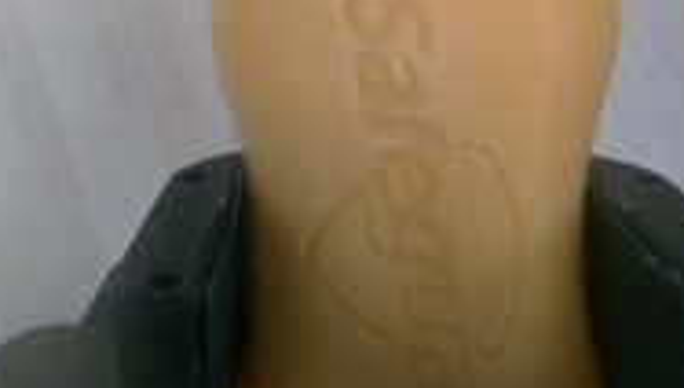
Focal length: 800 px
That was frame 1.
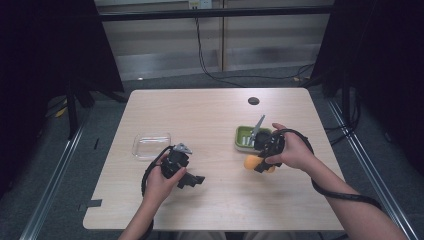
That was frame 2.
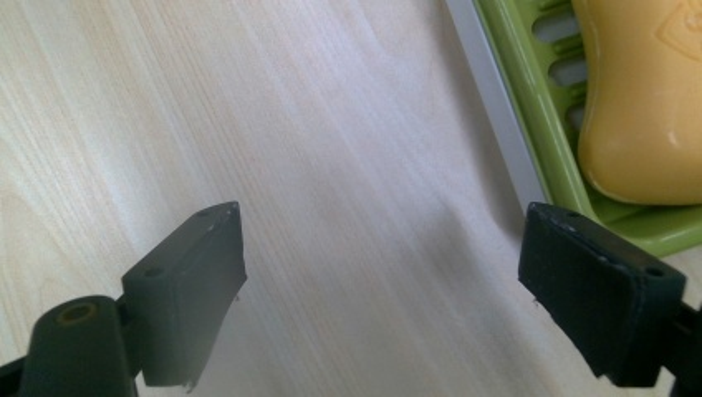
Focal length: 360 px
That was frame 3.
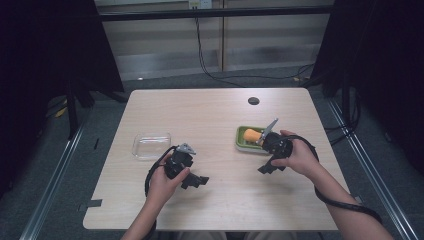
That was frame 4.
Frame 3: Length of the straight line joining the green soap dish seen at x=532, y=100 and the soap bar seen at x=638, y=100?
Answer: That's roughly 29 mm.
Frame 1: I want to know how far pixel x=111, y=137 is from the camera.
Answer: About 168 mm from the camera.
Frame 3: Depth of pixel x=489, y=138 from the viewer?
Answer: 140 mm, roughly.
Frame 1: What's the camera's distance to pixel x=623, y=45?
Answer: Its depth is about 159 mm.
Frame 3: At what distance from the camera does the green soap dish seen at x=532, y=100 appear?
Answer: Somewhere near 108 mm.
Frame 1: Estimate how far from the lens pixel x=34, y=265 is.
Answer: Approximately 171 mm.
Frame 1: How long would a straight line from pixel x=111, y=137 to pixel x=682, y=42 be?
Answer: That's roughly 119 mm.
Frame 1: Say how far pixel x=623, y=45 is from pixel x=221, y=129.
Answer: I get 84 mm.
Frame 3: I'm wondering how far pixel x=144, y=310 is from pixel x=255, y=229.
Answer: Straight line: 77 mm.
